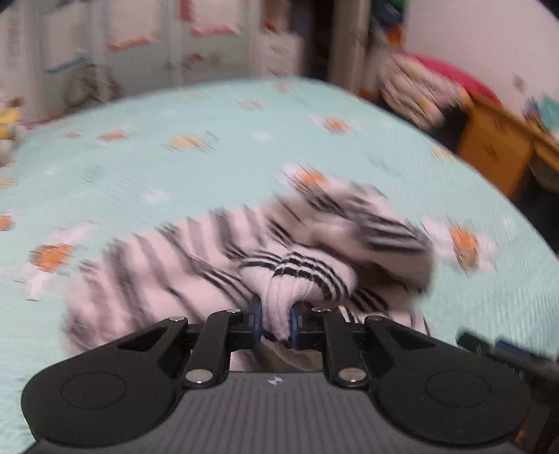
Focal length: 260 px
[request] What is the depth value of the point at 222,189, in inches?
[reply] 19.4 in
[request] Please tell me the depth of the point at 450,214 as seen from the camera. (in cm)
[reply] 46.0 cm
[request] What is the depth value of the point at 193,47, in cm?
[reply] 167.4 cm
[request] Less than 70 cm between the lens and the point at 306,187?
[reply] yes
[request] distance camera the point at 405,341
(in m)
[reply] 0.078 m
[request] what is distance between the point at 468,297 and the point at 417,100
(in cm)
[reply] 135.0 cm
